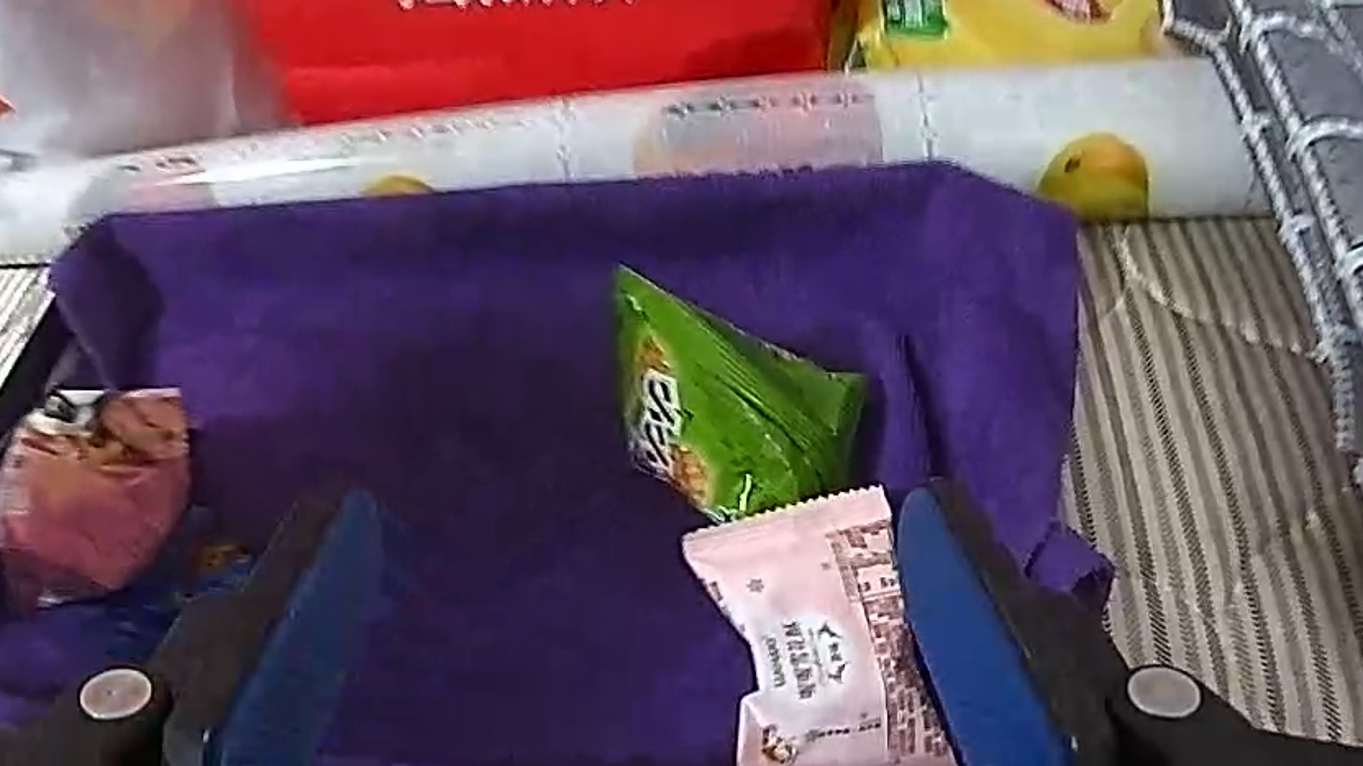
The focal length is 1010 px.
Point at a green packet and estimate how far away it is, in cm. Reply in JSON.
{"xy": [732, 417], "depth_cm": 25.2}
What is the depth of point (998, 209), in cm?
31.1
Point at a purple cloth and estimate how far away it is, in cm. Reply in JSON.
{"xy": [412, 351], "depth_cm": 34.0}
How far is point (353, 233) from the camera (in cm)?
36.0
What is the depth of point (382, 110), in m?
0.41
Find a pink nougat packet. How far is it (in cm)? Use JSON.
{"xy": [804, 581], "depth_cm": 23.4}
